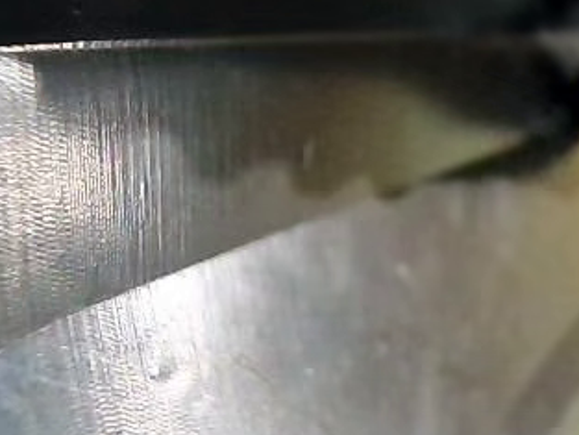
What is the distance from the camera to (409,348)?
2.97 inches

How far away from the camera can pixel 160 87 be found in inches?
2.27

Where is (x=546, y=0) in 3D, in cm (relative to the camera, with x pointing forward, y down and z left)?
(7.4, -3.1, -3.7)

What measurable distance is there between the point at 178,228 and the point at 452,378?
4.5cm

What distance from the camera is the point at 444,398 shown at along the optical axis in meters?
0.08

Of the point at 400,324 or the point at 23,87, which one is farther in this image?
the point at 400,324

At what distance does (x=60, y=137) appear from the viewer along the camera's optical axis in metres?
0.06

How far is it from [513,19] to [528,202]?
0.098 ft

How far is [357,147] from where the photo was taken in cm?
6.9

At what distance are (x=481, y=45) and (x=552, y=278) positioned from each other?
0.140 ft

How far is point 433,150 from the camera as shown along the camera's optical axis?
0.243 ft

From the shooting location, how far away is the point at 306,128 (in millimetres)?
65

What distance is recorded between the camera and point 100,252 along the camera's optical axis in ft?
0.19

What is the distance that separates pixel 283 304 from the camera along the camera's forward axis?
0.219ft

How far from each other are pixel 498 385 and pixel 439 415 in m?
0.01

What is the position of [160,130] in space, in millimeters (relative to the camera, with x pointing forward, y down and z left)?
(58, -9, 13)

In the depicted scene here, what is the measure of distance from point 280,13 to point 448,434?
0.06 m

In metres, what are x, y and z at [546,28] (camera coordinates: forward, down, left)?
(0.077, -0.028, -0.039)

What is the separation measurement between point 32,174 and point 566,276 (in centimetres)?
8.2
